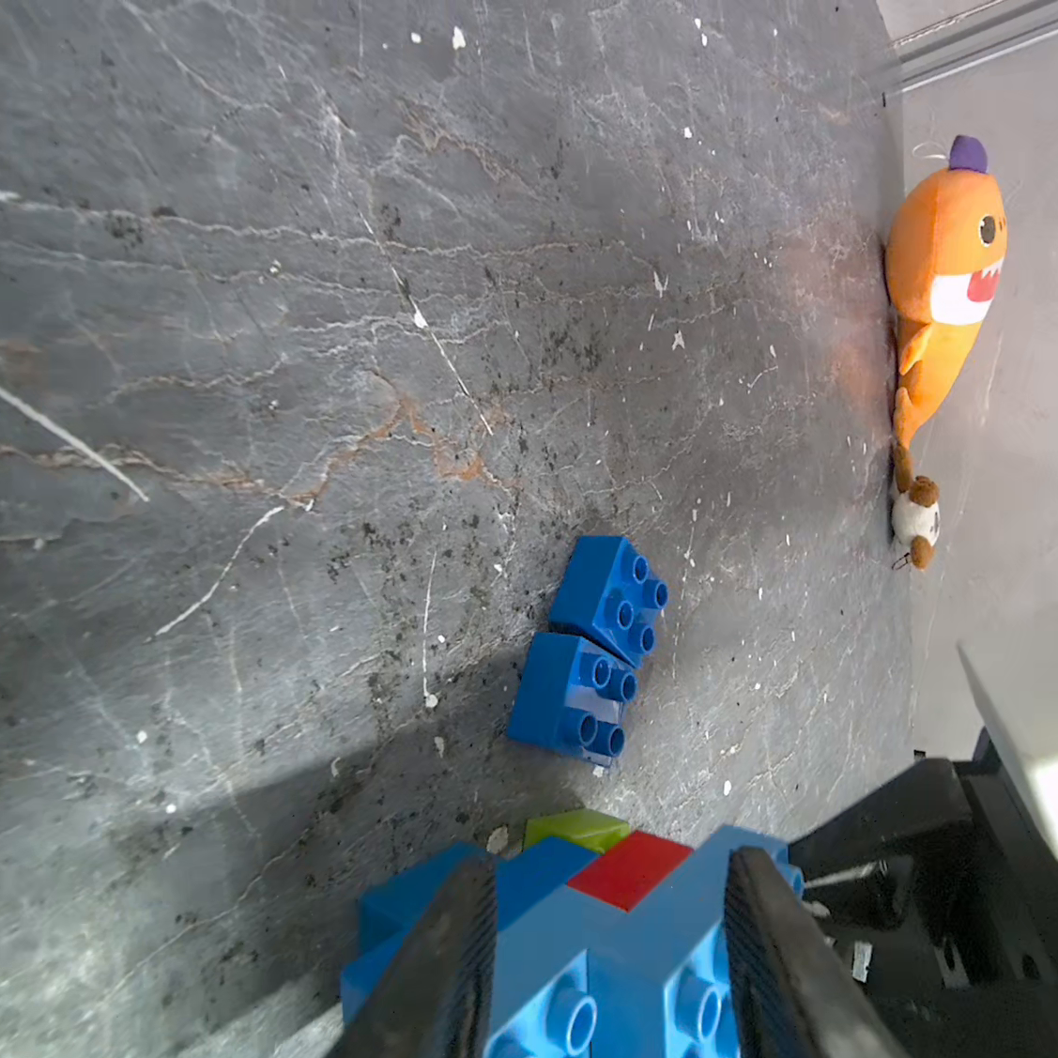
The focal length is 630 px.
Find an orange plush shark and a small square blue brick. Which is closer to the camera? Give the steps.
Orange plush shark: at (947, 240), depth ≈ 51.7 cm
Small square blue brick: at (609, 604), depth ≈ 19.7 cm
Comparison: 19.7 < 51.7
Closer: small square blue brick
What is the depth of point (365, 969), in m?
0.131
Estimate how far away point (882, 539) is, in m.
0.573
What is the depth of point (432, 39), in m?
0.167
